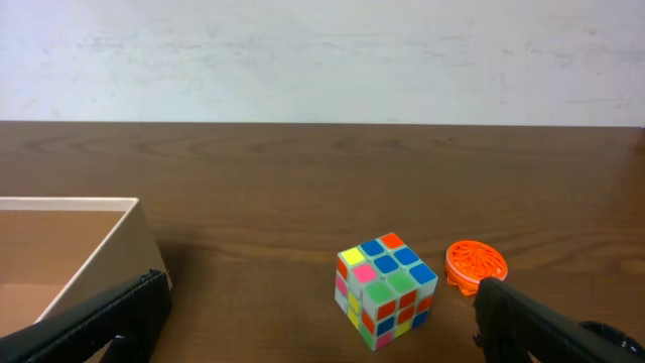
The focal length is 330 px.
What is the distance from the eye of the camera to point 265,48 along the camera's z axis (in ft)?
1.733

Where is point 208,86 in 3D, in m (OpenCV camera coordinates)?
(-0.195, -0.164, 0.571)

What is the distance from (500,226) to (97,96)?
2.253ft

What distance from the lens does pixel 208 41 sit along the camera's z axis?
529 millimetres

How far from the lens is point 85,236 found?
0.853 ft

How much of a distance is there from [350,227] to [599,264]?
0.803ft

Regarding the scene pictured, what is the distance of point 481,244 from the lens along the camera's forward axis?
30.8 centimetres

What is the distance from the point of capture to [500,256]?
0.969 ft

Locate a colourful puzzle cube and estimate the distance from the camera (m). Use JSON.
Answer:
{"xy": [388, 290], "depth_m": 0.227}

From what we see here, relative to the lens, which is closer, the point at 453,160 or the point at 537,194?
the point at 537,194

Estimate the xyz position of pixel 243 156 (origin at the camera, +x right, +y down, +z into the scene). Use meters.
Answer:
(-0.117, -0.036, 0.501)

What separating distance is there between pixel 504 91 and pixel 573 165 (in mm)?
160

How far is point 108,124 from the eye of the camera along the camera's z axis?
2.010 ft

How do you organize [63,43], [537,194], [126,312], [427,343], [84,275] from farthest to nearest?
[63,43], [537,194], [427,343], [84,275], [126,312]

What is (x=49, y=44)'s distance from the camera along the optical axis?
552mm

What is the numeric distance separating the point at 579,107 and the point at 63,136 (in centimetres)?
90.0

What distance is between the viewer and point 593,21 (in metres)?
0.483

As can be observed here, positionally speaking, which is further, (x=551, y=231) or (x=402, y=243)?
(x=551, y=231)
